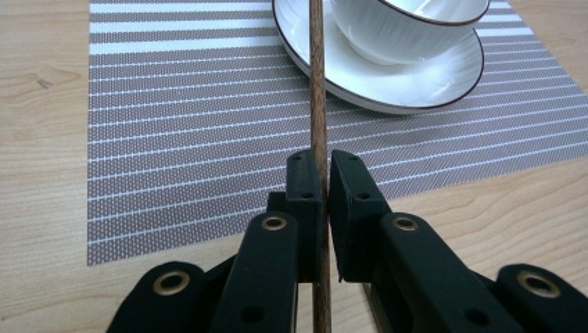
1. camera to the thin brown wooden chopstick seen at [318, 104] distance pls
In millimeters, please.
109
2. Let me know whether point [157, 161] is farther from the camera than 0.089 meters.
yes
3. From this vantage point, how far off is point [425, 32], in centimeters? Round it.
19
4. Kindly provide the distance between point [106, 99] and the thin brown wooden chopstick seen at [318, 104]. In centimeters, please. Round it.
17
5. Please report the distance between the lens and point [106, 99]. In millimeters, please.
202
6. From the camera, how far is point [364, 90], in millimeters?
238
